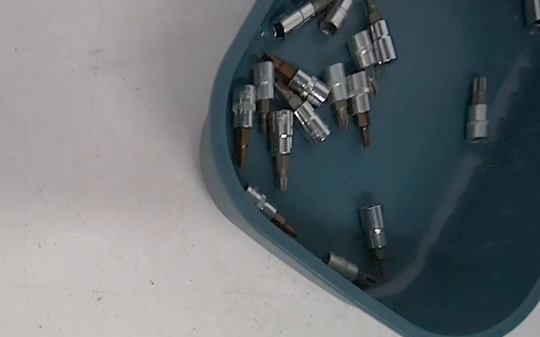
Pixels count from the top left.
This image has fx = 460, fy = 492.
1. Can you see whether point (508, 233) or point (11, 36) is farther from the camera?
point (508, 233)
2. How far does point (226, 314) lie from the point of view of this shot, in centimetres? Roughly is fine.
24
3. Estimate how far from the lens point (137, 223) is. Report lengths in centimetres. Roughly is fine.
23
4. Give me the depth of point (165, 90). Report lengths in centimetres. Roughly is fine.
24
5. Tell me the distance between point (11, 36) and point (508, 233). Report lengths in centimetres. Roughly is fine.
25
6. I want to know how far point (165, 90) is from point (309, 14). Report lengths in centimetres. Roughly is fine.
8
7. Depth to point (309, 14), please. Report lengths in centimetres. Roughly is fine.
27
